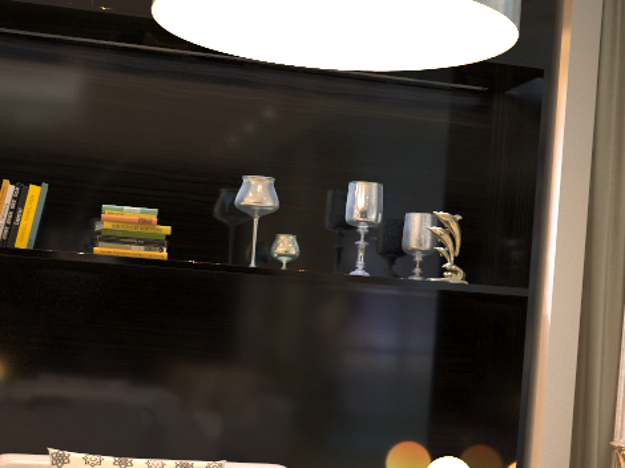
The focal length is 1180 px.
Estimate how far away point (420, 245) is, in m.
5.088
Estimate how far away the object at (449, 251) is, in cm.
493.3
